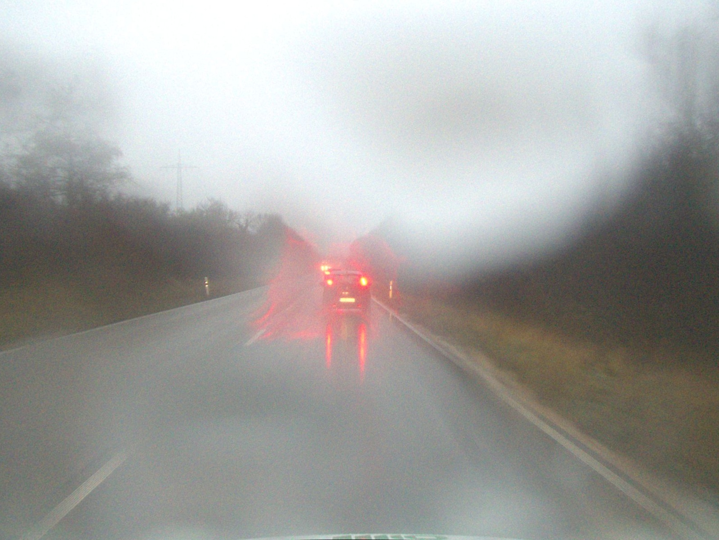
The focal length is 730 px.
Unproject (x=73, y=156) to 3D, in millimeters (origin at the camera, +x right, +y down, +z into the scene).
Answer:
(-12075, -4548, 30445)

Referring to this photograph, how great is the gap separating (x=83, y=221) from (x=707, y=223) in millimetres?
25260

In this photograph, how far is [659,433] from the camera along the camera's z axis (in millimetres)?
6932

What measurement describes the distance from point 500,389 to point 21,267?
60.3 feet

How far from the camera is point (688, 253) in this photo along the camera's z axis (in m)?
15.2

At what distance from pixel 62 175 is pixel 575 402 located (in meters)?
26.7

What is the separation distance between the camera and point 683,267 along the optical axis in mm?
15134

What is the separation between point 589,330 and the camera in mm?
20565

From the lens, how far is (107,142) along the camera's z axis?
126ft

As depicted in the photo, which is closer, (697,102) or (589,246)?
(697,102)

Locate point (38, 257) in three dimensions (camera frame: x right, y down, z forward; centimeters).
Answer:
(-1106, -42, 2493)

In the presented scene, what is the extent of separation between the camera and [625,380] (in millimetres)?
11210

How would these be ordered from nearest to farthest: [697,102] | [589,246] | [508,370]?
[508,370] → [697,102] → [589,246]

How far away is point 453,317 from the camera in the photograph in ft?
74.2

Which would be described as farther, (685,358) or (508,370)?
(685,358)

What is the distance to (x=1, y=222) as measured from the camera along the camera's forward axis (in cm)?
2172

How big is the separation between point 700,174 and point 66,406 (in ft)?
47.0

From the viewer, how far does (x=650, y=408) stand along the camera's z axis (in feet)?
27.6

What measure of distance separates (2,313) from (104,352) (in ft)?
29.4

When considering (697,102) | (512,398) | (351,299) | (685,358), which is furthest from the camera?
(351,299)

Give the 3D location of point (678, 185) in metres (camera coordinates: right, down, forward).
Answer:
(7.17, -1.81, 16.38)

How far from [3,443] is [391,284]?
3080 centimetres

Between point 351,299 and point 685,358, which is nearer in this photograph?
point 685,358
